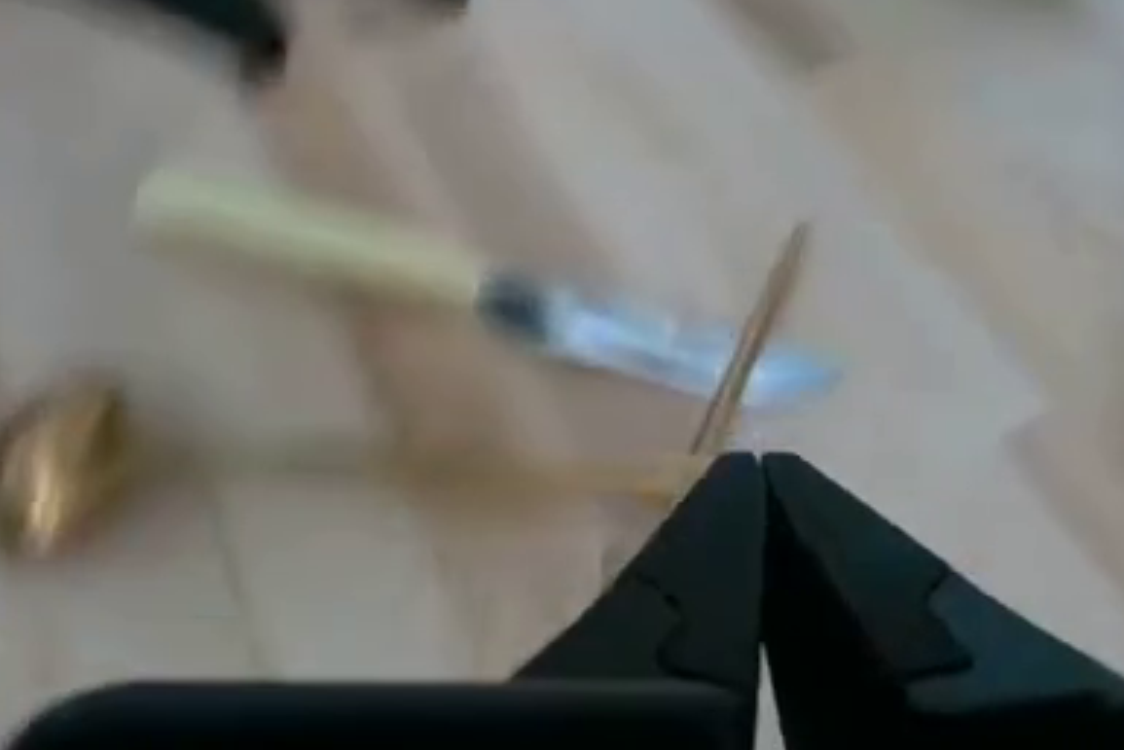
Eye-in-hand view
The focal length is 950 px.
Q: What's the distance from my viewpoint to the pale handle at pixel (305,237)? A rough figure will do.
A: Approx. 30 cm.
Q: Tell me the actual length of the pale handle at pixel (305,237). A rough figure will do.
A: Approx. 12 cm.
